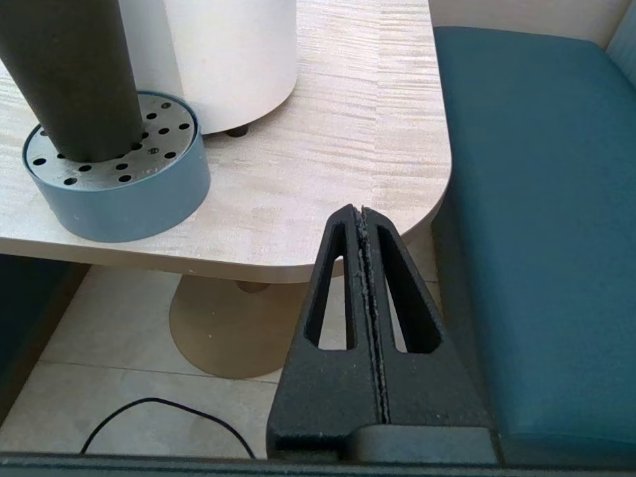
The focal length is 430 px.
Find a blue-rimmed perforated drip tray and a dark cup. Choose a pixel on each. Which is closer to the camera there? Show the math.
Blue-rimmed perforated drip tray: at (158, 191), depth ≈ 28.7 cm
Dark cup: at (57, 72), depth ≈ 23.6 cm
Depths: 23.6 < 28.7
Closer to the camera: dark cup
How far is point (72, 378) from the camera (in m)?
0.984
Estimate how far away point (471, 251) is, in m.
0.749
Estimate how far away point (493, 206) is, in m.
0.780
